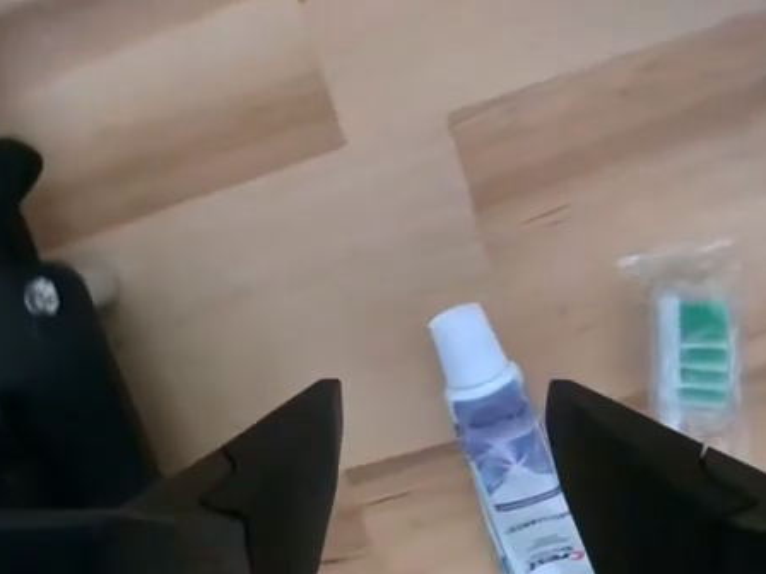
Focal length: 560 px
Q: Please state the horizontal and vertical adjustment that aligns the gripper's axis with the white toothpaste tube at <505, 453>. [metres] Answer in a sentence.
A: It's 0.020 m to the right and 0.035 m down.
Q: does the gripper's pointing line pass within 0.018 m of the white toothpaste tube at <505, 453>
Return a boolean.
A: False
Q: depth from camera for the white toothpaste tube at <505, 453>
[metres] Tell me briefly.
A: About 0.155 m.
